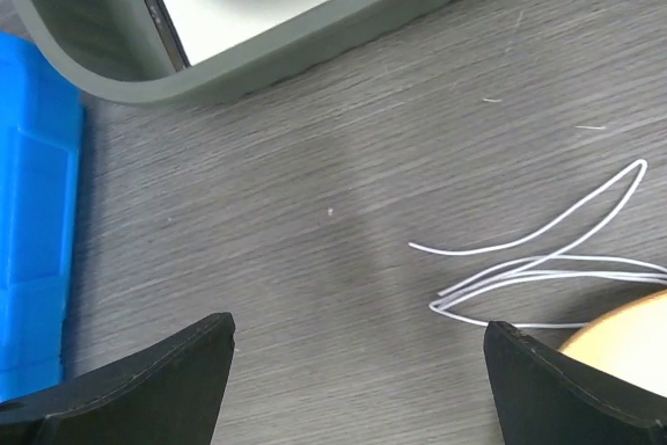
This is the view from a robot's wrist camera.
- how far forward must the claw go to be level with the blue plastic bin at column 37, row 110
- Approx. 0.110 metres.
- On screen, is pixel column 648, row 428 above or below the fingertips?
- Pixel column 648, row 428 appears below the fingertips in the image.
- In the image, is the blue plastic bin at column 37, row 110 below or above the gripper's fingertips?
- The blue plastic bin at column 37, row 110 appears above the gripper's fingertips in the image.
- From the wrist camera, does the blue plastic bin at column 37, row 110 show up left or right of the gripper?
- The blue plastic bin at column 37, row 110? left.
